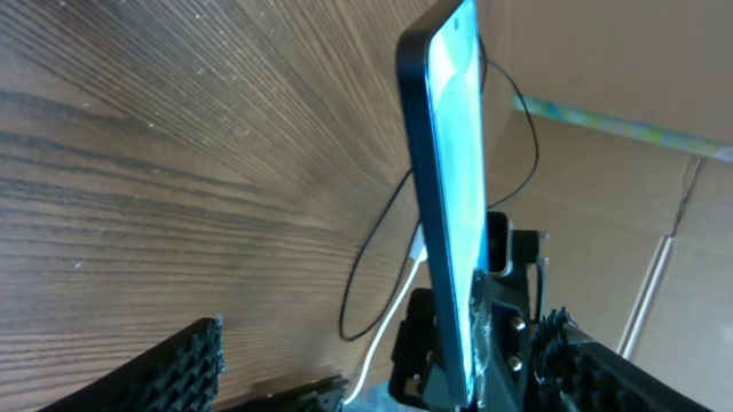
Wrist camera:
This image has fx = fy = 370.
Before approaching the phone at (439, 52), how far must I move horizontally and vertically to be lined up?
right 0.019 m, up 0.066 m
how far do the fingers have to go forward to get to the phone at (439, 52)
about 0.029 m
